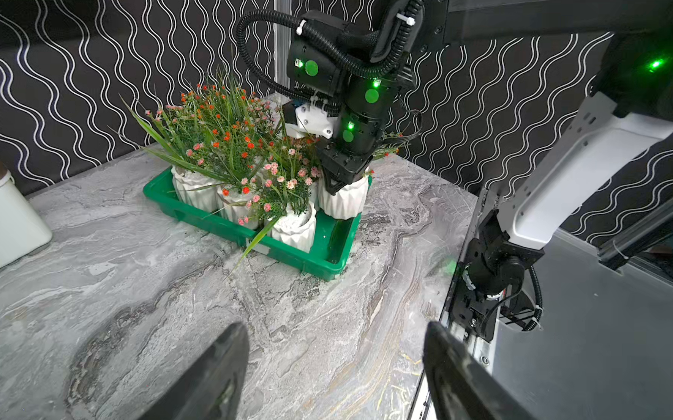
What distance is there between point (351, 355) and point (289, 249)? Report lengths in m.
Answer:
0.172 m.
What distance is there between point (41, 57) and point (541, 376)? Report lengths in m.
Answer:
0.956 m.
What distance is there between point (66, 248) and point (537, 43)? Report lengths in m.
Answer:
0.915 m.
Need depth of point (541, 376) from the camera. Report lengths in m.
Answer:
0.407 m.
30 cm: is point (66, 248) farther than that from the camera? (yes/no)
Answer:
Yes.
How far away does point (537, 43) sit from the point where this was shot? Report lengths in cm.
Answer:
48.5 cm.
